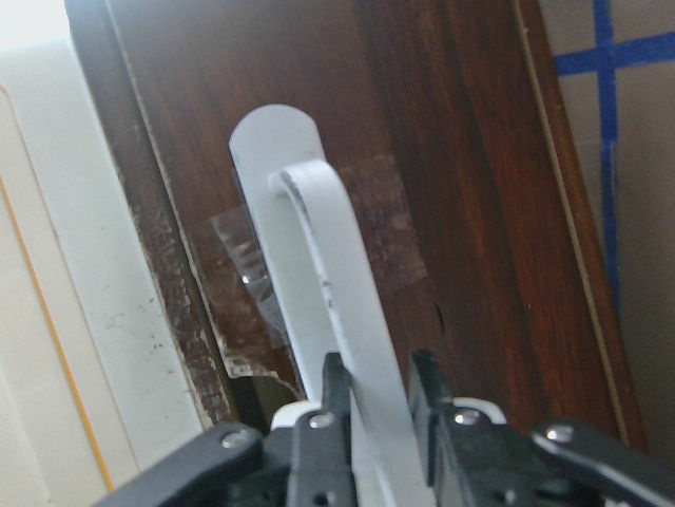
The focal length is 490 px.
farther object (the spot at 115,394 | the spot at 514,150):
The spot at 514,150
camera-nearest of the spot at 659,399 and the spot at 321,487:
The spot at 321,487
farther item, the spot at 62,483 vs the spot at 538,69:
The spot at 538,69
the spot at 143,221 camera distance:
20.0 cm
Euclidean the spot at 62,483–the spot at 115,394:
4.2 cm
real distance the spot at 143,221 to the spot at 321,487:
15.1 cm
